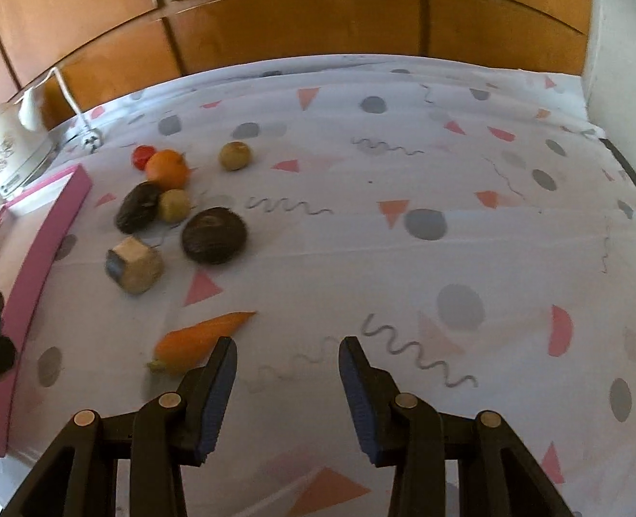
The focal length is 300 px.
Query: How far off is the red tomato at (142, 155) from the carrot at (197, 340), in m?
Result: 0.215
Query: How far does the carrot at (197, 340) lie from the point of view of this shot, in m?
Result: 0.134
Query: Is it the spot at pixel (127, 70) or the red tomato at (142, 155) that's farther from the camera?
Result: spot at pixel (127, 70)
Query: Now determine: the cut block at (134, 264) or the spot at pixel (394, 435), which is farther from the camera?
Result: cut block at (134, 264)
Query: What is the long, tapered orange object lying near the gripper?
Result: It is a carrot.
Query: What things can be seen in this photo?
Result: Toy-like fruit and vegetables, a patterned cloth, a pink-edged object, a white object with a cord, and gripper fingers.
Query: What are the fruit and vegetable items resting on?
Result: A white cloth with printed shapes.
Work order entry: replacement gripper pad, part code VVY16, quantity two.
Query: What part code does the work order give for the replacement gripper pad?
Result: The part code for the replacement gripper pad is VVY16.
